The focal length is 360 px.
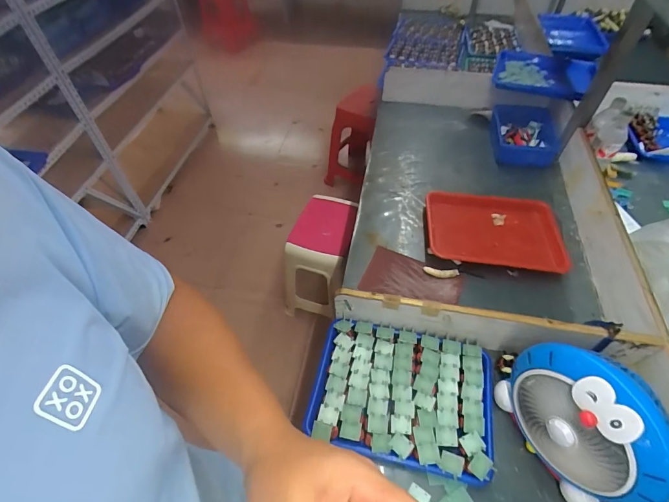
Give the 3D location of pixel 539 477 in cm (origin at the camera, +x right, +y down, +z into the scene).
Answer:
(36.4, 40.1, 64.2)

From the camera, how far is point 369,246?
958 mm

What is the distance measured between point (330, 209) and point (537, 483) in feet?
3.587

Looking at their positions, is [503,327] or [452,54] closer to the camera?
[503,327]

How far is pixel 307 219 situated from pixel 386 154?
411 mm

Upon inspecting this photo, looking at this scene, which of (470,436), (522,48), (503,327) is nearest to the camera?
(470,436)

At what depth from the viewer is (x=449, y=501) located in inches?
24.04

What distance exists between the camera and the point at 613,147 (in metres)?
1.040

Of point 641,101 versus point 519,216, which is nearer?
point 519,216

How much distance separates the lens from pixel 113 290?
284mm

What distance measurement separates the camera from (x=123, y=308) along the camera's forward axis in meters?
0.289

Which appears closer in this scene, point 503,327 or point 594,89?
point 503,327

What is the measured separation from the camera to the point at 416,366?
0.721 metres

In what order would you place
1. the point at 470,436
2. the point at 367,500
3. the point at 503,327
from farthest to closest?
the point at 503,327 > the point at 470,436 > the point at 367,500

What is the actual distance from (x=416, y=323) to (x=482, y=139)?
2.686 ft

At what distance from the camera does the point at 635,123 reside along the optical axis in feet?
4.323

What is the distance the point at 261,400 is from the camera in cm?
28.9

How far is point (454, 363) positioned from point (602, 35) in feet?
7.054

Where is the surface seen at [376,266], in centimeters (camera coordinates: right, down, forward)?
(10.6, 4.0, 92.3)

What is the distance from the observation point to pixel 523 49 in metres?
1.777

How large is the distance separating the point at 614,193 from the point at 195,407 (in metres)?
1.279

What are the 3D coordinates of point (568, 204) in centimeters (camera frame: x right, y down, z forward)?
(69.6, -13.8, 108.1)

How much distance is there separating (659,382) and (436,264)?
468mm
